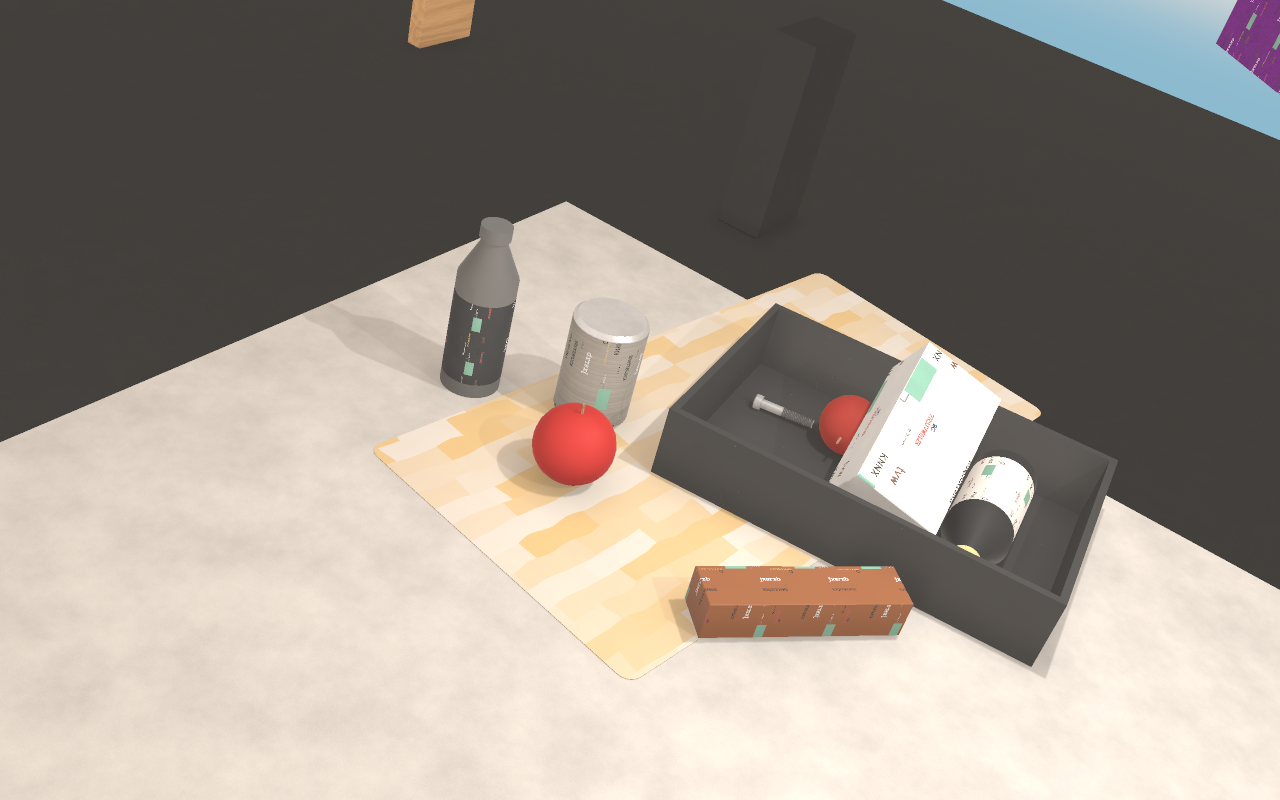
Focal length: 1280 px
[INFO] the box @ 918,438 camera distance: 45.8 inches
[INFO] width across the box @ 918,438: 4.1 inches
